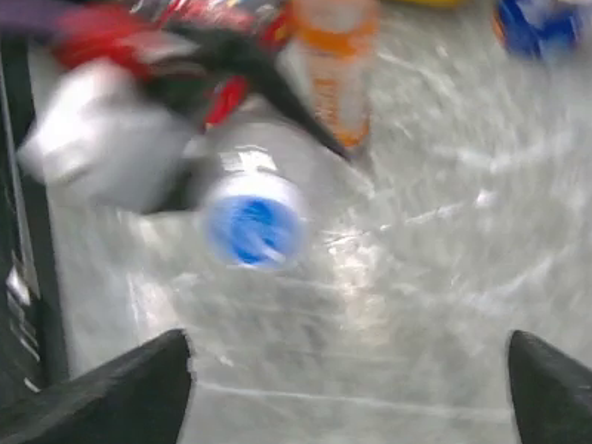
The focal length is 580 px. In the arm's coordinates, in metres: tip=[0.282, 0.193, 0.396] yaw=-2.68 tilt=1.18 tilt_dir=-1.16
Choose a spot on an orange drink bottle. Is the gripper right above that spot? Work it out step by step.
Orange drink bottle: pixel (335, 48)
Going straight down, the gripper lands at: (319, 424)
Gap right in the image ≈ 0.002 m
Gap up in the image ≈ 0.269 m
Image right, in the arm's axes = (cos(yaw), sin(yaw)) = (cos(-2.68), sin(-2.68)) = (-0.895, -0.445)
Image up, in the arm's axes = (-sin(yaw), cos(yaw)) = (0.445, -0.895)
Move = gap right * image right + gap up * image up = 0.002 * (-0.895, -0.445) + 0.269 * (0.445, -0.895) = (0.118, -0.242) m
Target = tip + move = (0.282, 0.193) + (0.118, -0.242) = (0.400, -0.049) m
Distance to move = sqrt(0.118^2 + (-0.242)^2) = 0.269 m
Lined up (within 0.02 m)? 0.269 >= 0.02, so no
